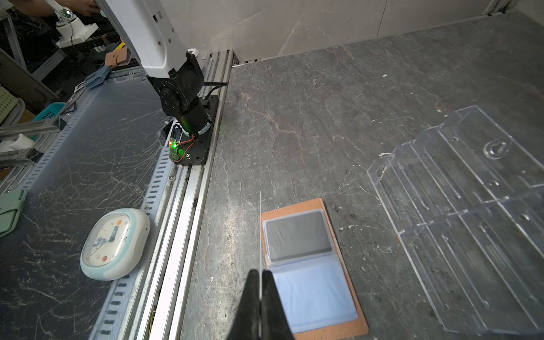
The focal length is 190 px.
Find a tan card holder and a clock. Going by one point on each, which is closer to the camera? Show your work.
Tan card holder: at (352, 328), depth ≈ 21.9 cm
Clock: at (114, 244), depth ≈ 29.7 cm
Comparison: 21.9 < 29.7
Answer: tan card holder
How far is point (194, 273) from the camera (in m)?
0.29
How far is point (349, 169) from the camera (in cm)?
32.5
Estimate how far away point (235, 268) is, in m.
0.28
